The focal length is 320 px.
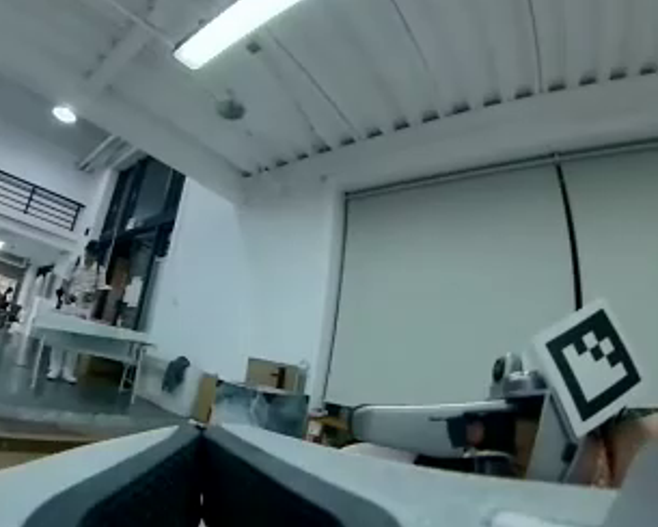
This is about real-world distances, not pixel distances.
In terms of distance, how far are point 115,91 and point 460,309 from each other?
10.496 feet

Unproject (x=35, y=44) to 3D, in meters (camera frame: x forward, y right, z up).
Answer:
(1.450, -1.984, 1.713)

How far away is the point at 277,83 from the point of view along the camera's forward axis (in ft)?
7.285

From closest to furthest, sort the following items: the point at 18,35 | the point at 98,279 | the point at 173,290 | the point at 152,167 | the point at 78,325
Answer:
the point at 18,35 < the point at 78,325 < the point at 98,279 < the point at 173,290 < the point at 152,167

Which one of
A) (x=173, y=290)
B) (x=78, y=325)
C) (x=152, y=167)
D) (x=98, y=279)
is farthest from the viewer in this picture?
(x=152, y=167)

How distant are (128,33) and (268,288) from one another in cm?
235.6

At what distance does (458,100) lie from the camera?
2386mm

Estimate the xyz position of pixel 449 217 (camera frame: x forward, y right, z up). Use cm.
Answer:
(272.4, 97.2, 36.0)

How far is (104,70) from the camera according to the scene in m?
1.696

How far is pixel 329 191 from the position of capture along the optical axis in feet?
9.970

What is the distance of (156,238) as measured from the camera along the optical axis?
4.504 metres

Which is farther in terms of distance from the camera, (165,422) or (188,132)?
(188,132)

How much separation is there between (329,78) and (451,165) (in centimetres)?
115.7

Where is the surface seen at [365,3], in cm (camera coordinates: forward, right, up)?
(163.9, 31.5, 143.9)

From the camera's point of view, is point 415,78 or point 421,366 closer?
point 415,78

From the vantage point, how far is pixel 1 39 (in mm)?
1231

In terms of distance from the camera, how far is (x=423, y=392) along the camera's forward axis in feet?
7.824

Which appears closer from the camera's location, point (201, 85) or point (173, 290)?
point (201, 85)

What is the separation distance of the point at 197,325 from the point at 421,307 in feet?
7.260

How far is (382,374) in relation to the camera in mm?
2534

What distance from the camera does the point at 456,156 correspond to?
8.361ft

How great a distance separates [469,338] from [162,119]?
10.006 feet

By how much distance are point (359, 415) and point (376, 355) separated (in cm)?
248.4
